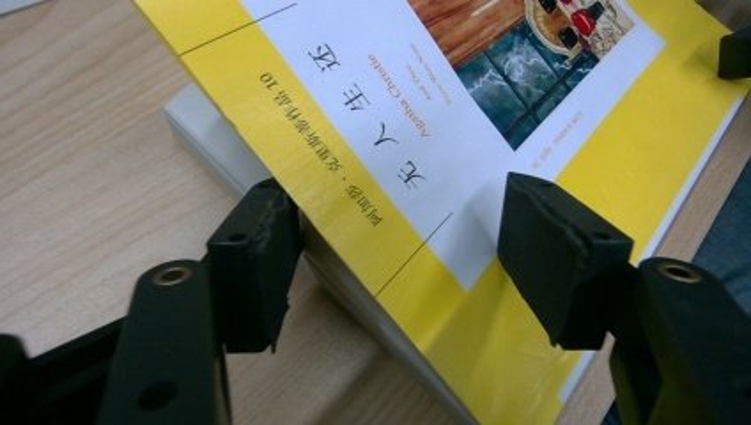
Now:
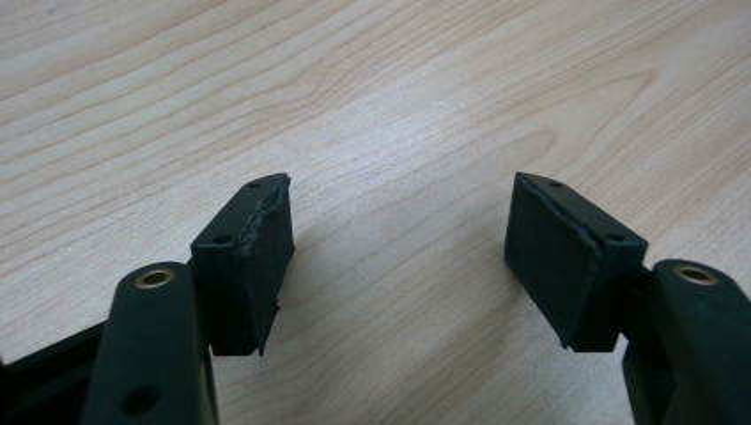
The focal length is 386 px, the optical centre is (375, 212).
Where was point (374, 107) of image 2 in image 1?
out of view
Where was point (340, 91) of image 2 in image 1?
out of view
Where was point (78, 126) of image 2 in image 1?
out of view
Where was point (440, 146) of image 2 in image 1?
[22, 294]
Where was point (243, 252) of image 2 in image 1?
on the gripper
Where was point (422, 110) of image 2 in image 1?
[10, 249]
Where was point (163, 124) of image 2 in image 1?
out of view
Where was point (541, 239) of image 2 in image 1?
on the gripper
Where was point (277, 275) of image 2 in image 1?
on the gripper
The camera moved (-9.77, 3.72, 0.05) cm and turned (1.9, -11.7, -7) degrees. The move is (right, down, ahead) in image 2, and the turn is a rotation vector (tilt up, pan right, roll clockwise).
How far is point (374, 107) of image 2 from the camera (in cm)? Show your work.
Same point in image 1: out of view, so can't triangulate
Depth by eye ≈ 13.0 cm
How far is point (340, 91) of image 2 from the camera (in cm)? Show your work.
Same point in image 1: out of view, so can't triangulate
Depth by eye ≈ 13.3 cm
